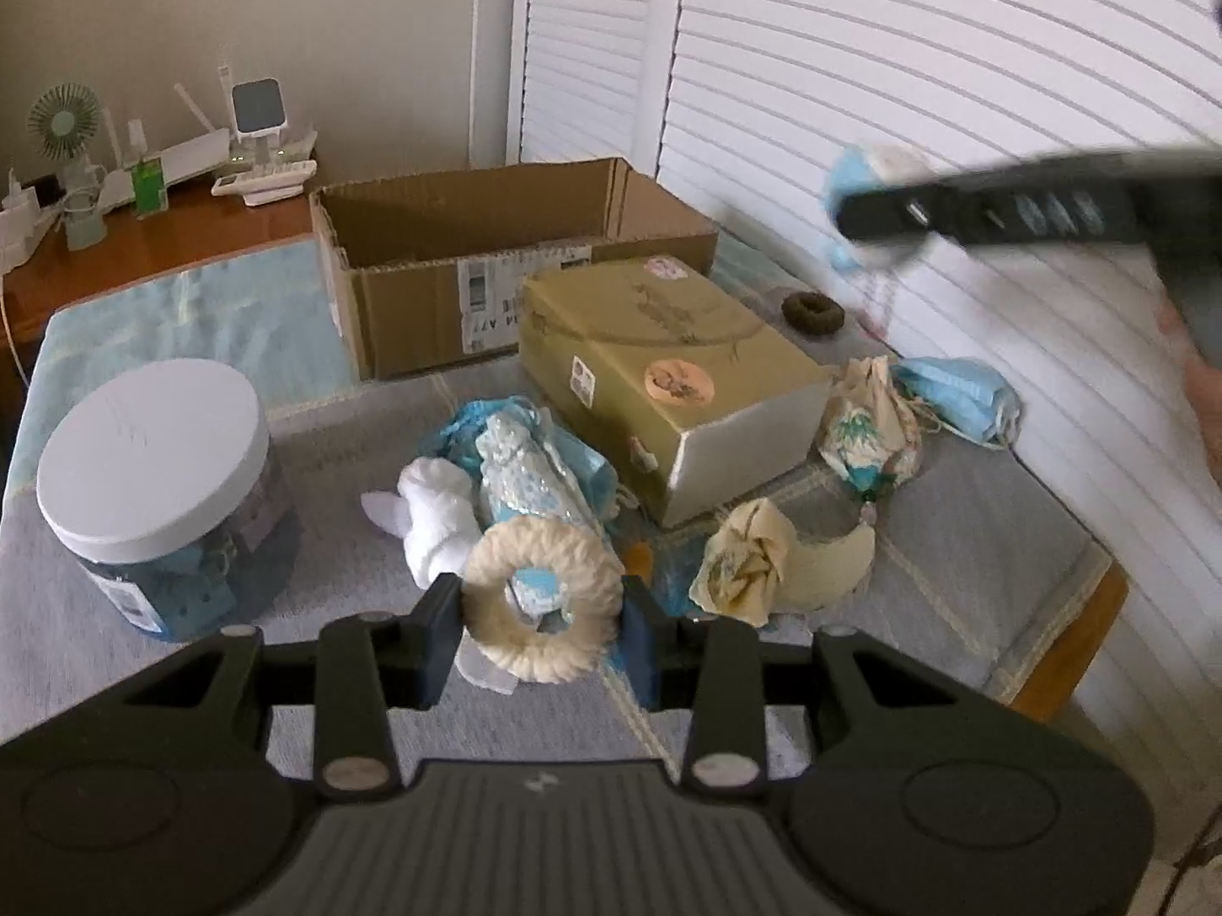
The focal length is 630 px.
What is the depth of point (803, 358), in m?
0.272
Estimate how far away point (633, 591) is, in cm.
12.5
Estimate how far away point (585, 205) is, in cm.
45.2
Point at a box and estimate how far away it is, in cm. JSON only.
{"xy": [662, 370], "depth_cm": 25.3}
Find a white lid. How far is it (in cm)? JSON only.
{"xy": [161, 453], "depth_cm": 19.3}
